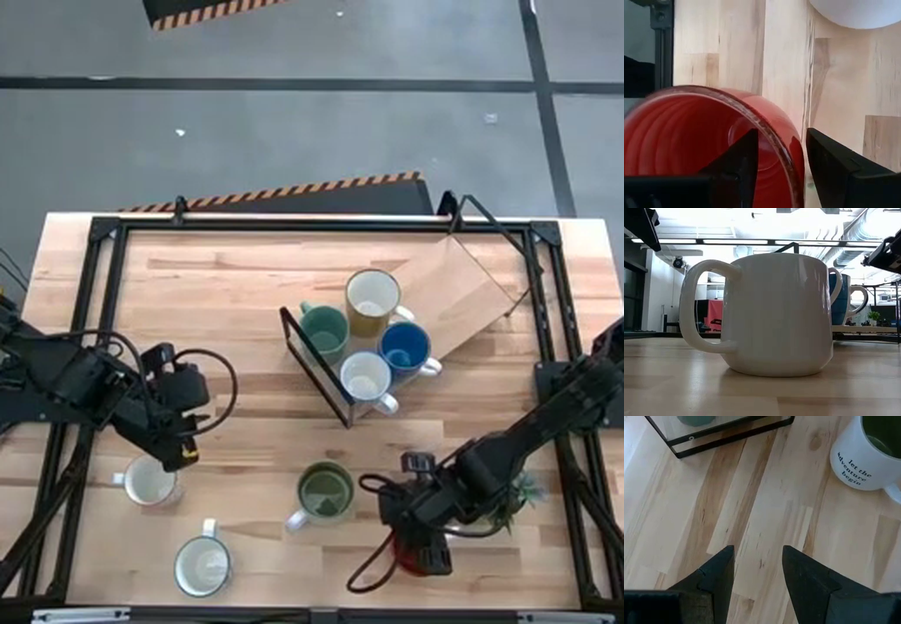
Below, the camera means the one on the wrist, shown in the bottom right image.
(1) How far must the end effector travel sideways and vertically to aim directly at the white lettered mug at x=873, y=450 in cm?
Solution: right by 13.1 / up by 5.9
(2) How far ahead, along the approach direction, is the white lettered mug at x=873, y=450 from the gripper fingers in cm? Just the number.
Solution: 12.2
